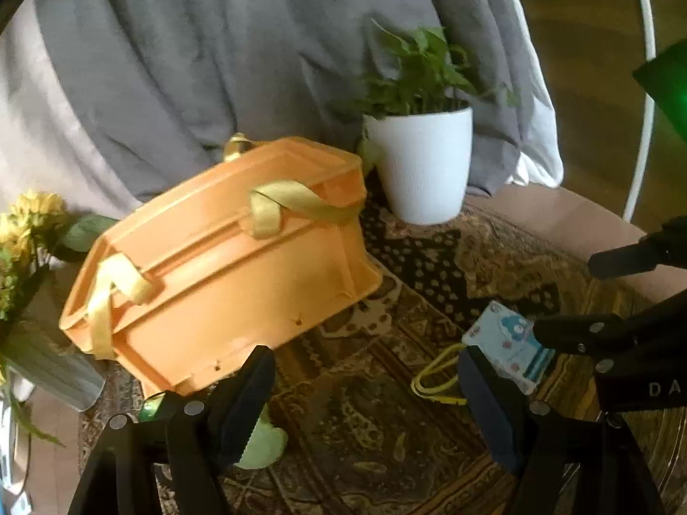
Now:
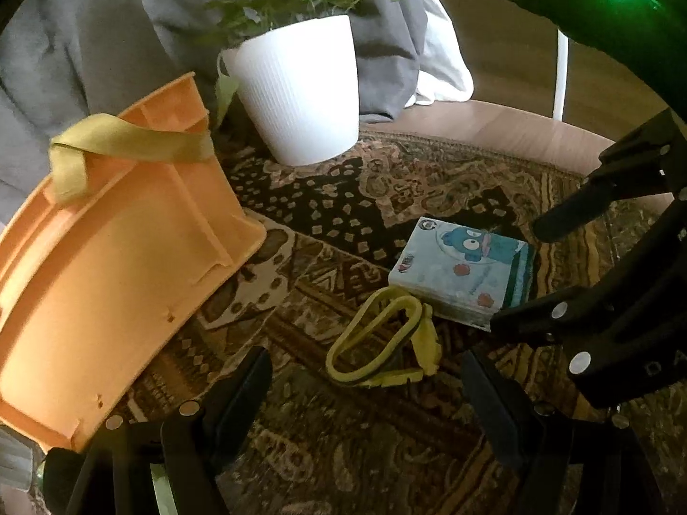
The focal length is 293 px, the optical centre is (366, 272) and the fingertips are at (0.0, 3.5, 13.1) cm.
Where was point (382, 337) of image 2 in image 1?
[447, 373]
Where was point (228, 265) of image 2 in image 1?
[352, 297]
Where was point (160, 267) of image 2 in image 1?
[303, 286]
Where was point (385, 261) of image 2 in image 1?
[461, 322]
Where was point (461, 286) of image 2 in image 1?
[504, 354]
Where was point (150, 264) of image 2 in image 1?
[297, 283]
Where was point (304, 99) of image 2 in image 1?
[427, 175]
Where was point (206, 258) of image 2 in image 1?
[336, 287]
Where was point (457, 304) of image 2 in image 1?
[498, 365]
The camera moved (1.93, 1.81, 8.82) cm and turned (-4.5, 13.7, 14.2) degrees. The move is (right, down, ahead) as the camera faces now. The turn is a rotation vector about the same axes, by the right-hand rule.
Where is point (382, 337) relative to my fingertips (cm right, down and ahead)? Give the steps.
Match in image 1: (447, 373)
Lens distortion: too large to triangulate
Estimated depth ≈ 15.5 cm
Right of the camera = (x − centre x) × depth ÷ focal length = (382 − 366) × 15.5 ÷ 293 = 0.8 cm
Down from the camera = (y − centre y) × depth ÷ focal length = (337 − 272) × 15.5 ÷ 293 = 3.4 cm
From the fingertips = (right, down, depth) − fingertips = (0.8, 3.4, 15.5) − (0.0, 3.5, 13.1) = (0.8, -0.1, 2.4) cm
Is that point where the fingertips would close? no
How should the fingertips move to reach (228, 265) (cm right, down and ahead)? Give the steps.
Match in image 1: (352, 297)
Lens distortion: too large to triangulate
Estimated depth ≈ 19.3 cm
Right of the camera ≈ -9.9 cm
Down from the camera ≈ -0.5 cm
From the fingertips = (right, down, depth) − fingertips = (-9.9, -0.5, 19.3) − (0.0, 3.5, 13.1) = (-9.9, -4.0, 6.2) cm
Is that point where the fingertips would close? no
